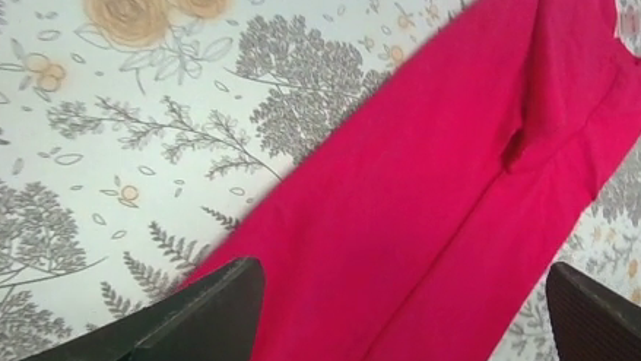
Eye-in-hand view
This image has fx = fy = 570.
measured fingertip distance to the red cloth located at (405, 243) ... 26.1 cm
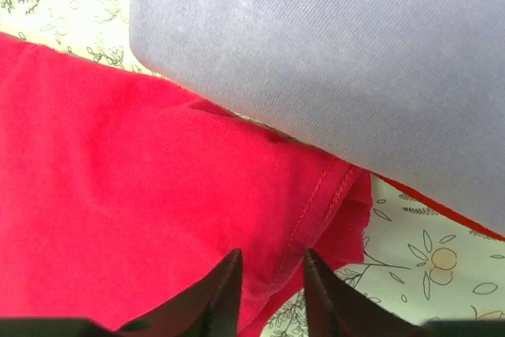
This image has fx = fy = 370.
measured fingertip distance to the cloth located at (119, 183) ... 9.3 cm
